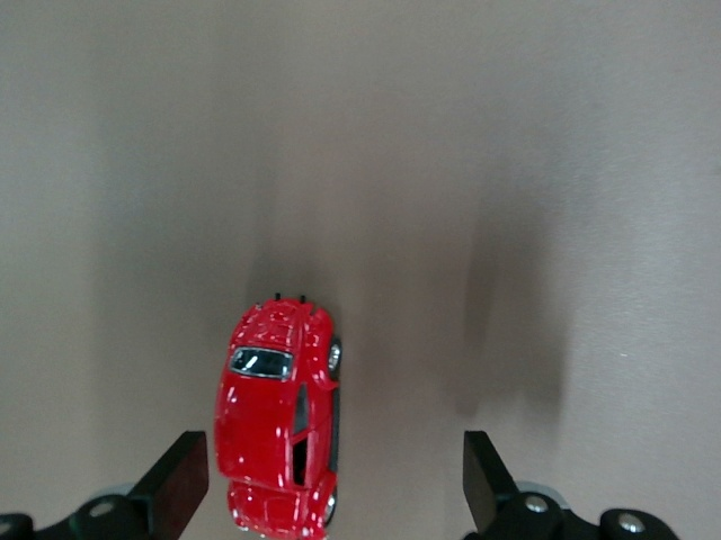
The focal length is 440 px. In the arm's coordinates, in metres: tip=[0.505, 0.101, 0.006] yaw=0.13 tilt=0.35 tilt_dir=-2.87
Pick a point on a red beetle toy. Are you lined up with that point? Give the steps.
Red beetle toy: pixel (277, 422)
Spot straight below the gripper: (336, 439)
Gap right in the image ≈ -0.011 m
Gap up in the image ≈ 0.016 m
Image right, in the arm's axes = (cos(yaw), sin(yaw)) = (cos(0.13), sin(0.13)) = (0.992, 0.130)
Image up, in the arm's axes = (-sin(yaw), cos(yaw)) = (-0.130, 0.992)
Move = gap right × image right + gap up × image up = -0.011 × (0.992, 0.130) + 0.016 × (-0.130, 0.992) = (-0.013, 0.014) m
Target = tip + move = (0.505, 0.101) + (-0.013, 0.014) = (0.492, 0.115) m
Length of the move = √((-0.013)² + 0.014²) = 0.019 m
Lined up (within 0.02 m)? 0.019 < 0.02, so yes
